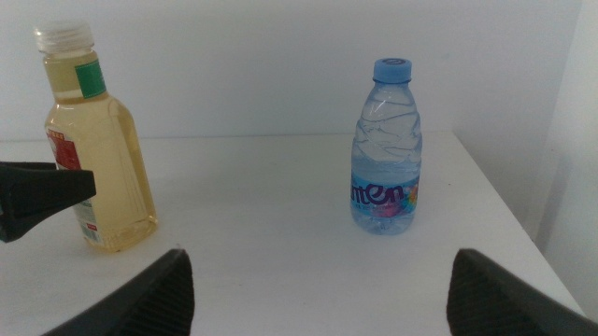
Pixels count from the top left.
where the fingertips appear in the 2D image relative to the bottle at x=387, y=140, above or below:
Below
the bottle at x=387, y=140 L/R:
Right
